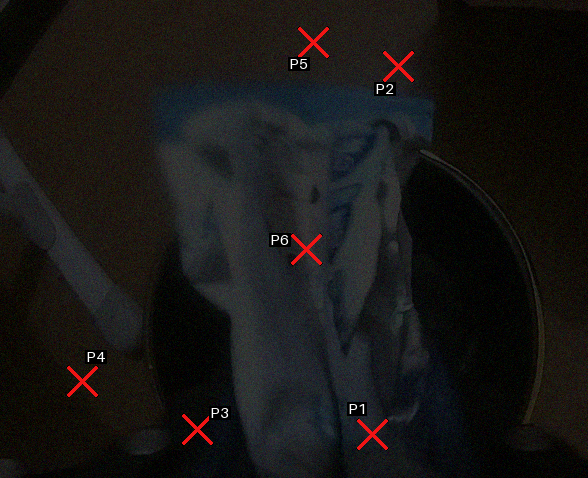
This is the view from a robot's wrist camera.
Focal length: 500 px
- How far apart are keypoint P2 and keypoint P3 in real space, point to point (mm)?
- Approximately 536 millimeters.
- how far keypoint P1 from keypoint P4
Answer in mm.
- Approximately 669 millimeters.
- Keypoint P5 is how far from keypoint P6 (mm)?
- Approximately 551 millimeters.
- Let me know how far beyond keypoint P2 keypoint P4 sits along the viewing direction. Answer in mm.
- Approximately 95 millimeters.
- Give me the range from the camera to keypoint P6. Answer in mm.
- Approximately 96 millimeters.
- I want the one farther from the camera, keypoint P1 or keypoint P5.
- Keypoint P5.
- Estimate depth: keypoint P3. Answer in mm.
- Approximately 90 millimeters.
